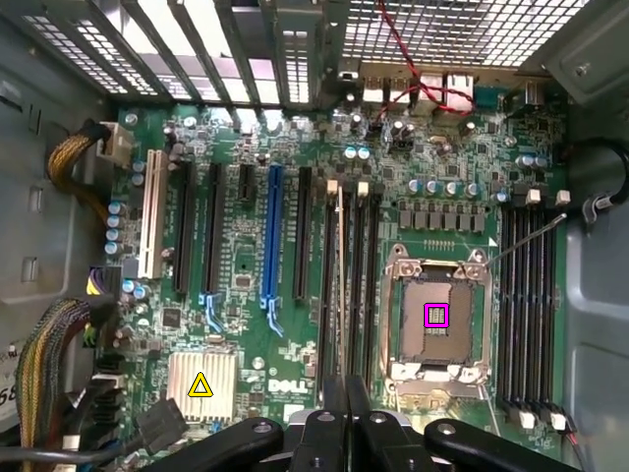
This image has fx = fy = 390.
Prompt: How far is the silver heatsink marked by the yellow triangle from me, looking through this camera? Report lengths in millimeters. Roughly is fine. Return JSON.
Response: {"estimate_mm": 257}

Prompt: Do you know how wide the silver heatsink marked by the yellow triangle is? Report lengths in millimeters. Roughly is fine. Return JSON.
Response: {"estimate_mm": 44}

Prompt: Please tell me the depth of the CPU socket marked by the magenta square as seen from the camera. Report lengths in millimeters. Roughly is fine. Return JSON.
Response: {"estimate_mm": 267}

